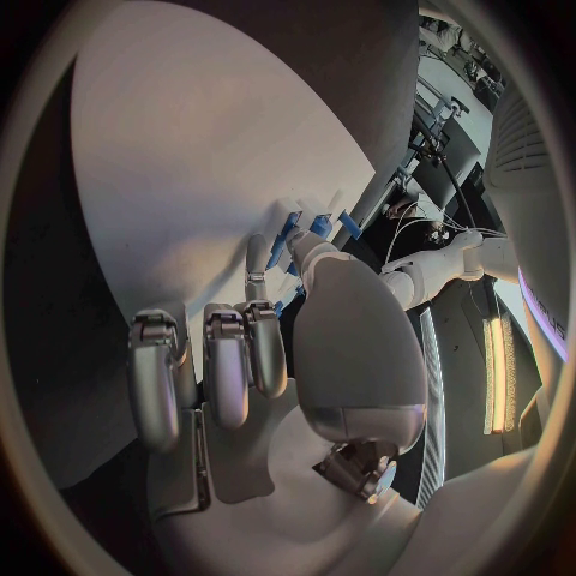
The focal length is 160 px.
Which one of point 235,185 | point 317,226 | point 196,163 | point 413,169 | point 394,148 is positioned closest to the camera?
point 196,163

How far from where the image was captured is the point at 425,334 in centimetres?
215.3

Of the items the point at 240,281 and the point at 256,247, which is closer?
the point at 256,247

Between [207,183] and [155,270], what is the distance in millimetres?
43

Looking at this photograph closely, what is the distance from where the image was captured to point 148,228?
52mm

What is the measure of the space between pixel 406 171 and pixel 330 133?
1.368m

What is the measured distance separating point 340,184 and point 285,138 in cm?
12.2

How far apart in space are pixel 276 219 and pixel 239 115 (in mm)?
69

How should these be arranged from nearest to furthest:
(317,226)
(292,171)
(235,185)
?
(235,185), (292,171), (317,226)

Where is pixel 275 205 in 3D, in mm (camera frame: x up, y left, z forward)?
(48, 6, 113)

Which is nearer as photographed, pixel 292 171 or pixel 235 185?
pixel 235 185

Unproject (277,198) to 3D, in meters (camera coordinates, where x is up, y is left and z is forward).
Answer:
(0.051, 0.004, 0.110)

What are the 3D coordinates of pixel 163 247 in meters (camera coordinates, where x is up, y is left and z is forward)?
(0.015, 0.057, 0.064)

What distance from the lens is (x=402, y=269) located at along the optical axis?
1.139 ft

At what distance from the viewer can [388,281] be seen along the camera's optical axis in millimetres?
332

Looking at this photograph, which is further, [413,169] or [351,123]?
[413,169]

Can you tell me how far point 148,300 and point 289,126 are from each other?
0.110 metres

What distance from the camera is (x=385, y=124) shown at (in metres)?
0.157

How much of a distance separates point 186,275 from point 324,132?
4.76 inches

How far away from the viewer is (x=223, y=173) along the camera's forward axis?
0.065 metres

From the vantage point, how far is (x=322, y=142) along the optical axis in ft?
0.327

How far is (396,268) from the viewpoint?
35.8 cm

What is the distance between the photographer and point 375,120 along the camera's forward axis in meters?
0.132
